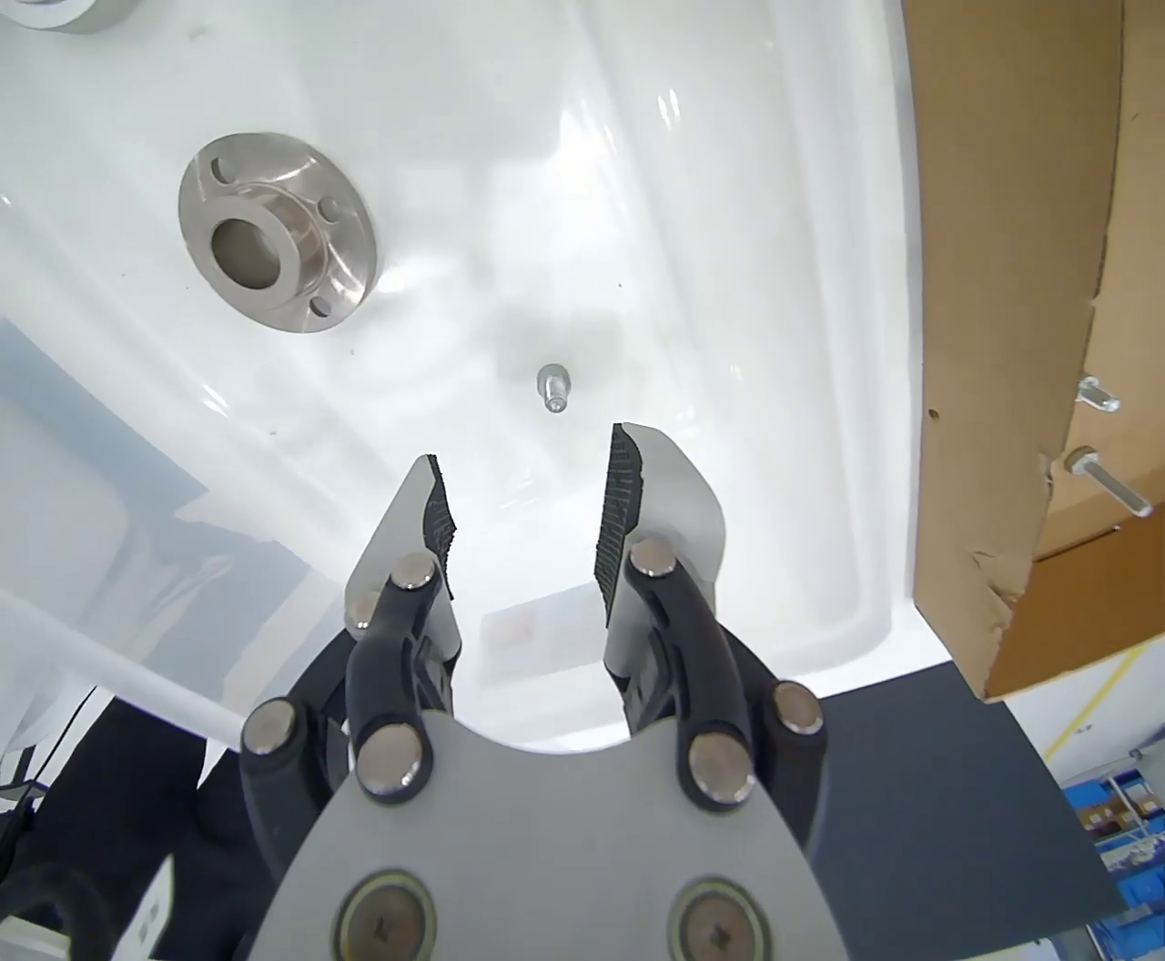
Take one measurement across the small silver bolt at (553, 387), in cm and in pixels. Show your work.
True size ≈ 1.9 cm
Edge pixels: (549, 364), (559, 412)
Size in pixels = √((559 − 549)² + (412 − 364)²) = 49 px
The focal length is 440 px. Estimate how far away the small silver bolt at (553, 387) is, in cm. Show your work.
Depth = focal length × true size / size in pixels = 440 × 1.9 / 49 = 17.1 cm
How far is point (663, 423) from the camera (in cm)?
18.2
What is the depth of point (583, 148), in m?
0.122
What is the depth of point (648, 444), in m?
0.112
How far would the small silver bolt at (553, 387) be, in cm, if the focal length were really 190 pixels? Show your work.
Depth = focal length × true size / size in pixels = 190 × 1.9 / 49 = 7.4 cm
